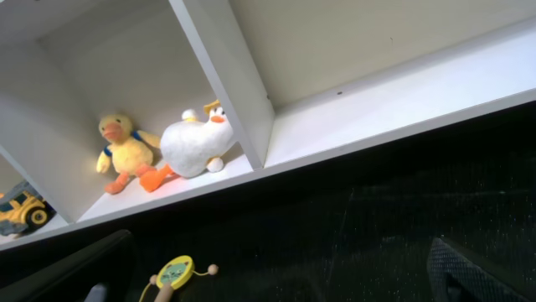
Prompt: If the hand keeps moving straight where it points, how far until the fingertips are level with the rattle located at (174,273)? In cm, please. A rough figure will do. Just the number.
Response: 16

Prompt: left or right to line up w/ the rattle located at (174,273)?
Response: left

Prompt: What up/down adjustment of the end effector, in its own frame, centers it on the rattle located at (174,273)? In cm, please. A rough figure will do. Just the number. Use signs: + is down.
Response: 22

